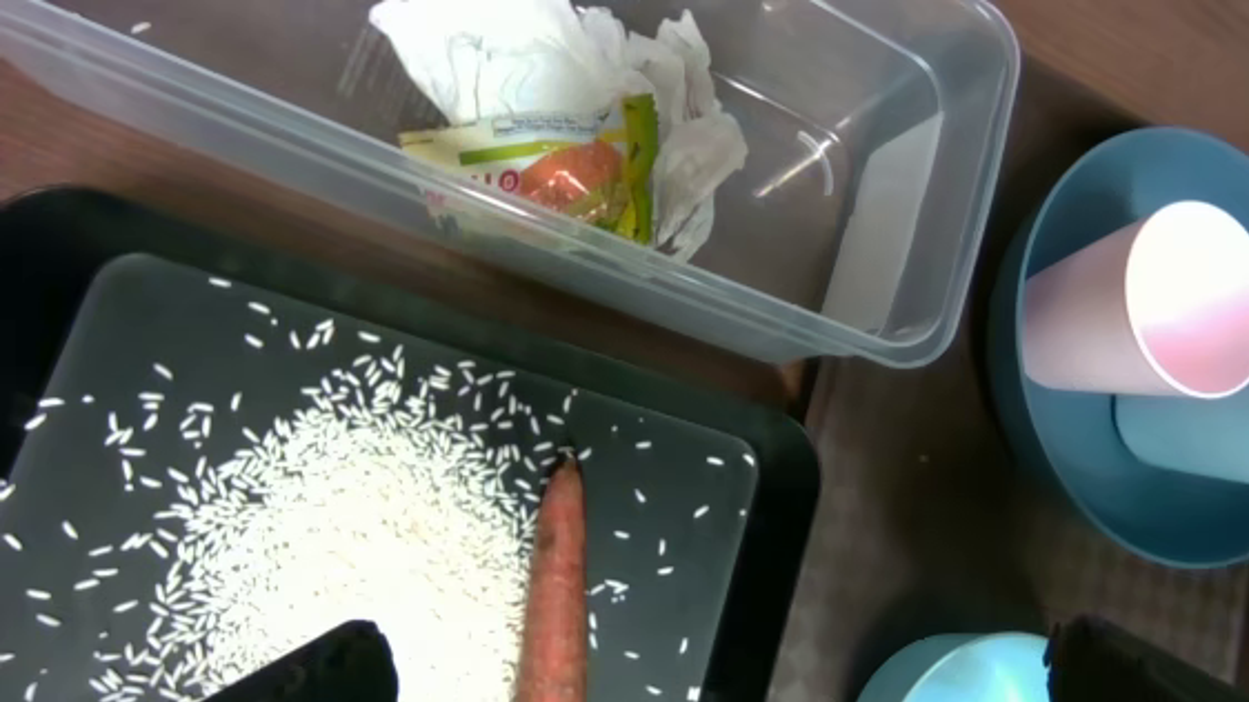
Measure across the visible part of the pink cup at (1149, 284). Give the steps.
Physical size ≈ 6.8 cm
Edge pixels: (1145, 394), (1152, 214)
Size in pixels = √((1152 − 1145)² + (394 − 214)²) = 180 px
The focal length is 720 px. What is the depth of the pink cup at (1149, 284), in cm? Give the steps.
Depth = focal length × physical size / size in pixels = 720 × 6.8 / 180 = 27.2 cm
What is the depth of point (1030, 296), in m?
0.32
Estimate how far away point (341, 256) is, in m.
0.26
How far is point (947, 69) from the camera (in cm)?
26.6
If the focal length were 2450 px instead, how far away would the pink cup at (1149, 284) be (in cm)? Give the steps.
Depth = focal length × physical size / size in pixels = 2450 × 6.8 / 180 = 92.6 cm
